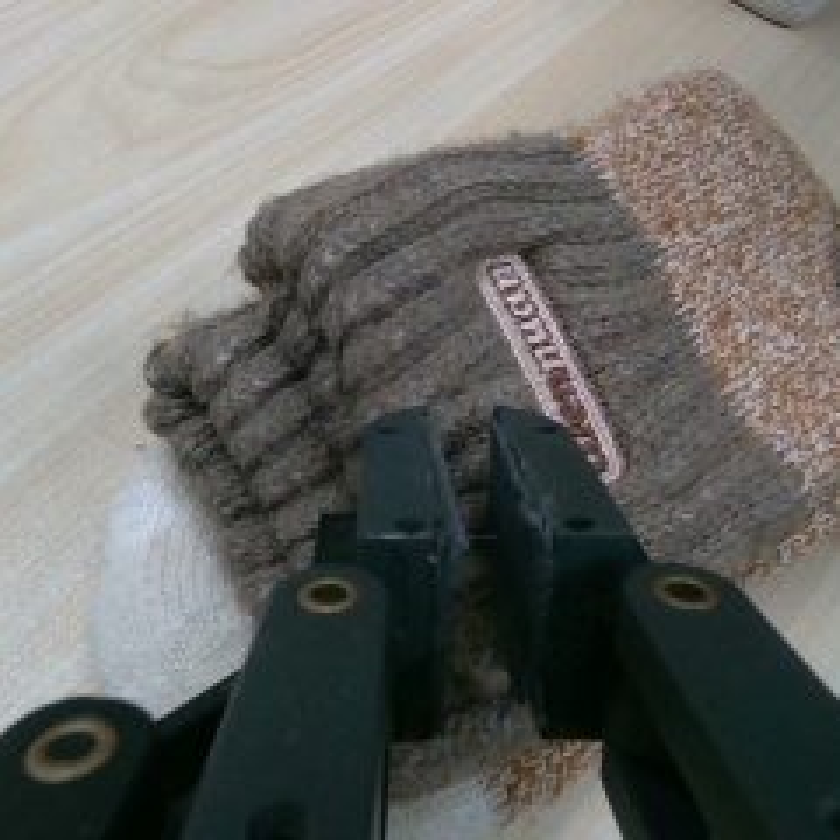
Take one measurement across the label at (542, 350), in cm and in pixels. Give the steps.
Real size ≈ 3.6 cm
Edge pixels: (496, 260), (610, 481)
Size in pixels = √((610 − 496)² + (481 − 260)²) = 249 px
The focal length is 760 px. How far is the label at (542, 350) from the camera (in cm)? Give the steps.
Distance from the camera = focal length × real size ÷ size in pixels = 760 × 3.6 ÷ 249 = 11.0 cm
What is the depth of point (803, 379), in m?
0.136
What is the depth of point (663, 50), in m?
0.253
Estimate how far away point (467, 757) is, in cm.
10.0
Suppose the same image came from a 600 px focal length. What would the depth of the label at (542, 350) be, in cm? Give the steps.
Distance from the camera = focal length × real size ÷ size in pixels = 600 × 3.6 ÷ 249 = 8.7 cm
